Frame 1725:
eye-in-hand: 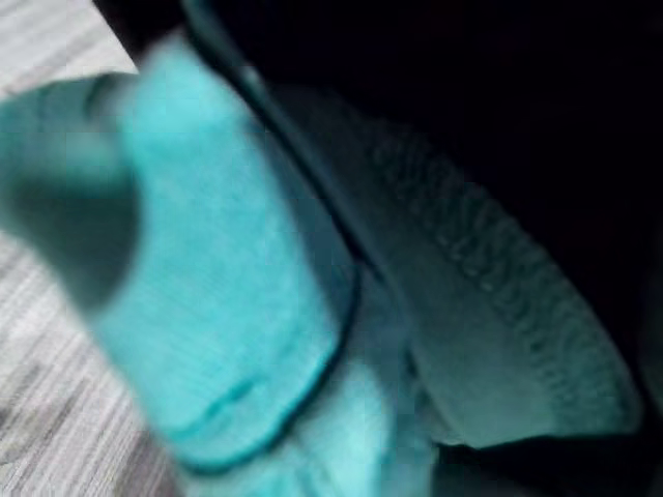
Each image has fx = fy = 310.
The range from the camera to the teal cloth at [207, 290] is 63 mm.
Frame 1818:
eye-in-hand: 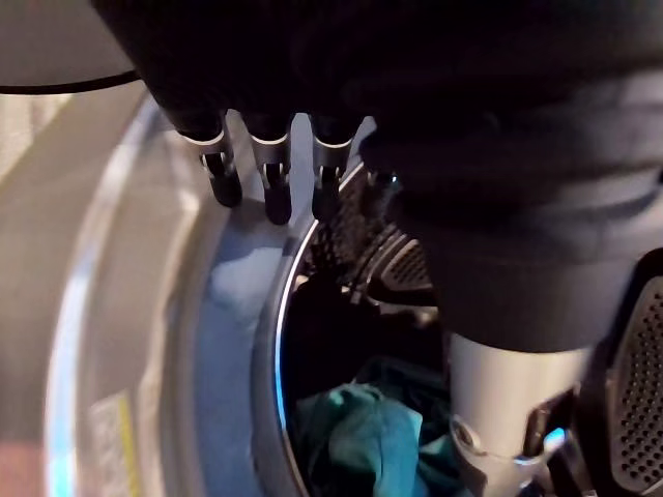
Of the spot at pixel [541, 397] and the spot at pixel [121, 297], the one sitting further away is the spot at pixel [121, 297].
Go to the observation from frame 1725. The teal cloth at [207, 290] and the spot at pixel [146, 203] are 22 mm apart.
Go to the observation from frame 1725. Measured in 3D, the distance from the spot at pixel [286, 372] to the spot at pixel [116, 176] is 54 mm.
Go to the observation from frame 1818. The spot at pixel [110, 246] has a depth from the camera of 160 mm.
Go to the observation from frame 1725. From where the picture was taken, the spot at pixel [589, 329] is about 97 mm away.
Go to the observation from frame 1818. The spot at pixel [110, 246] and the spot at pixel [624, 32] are 197 mm apart.
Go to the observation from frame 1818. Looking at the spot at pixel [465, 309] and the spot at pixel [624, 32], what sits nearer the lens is the spot at pixel [624, 32].
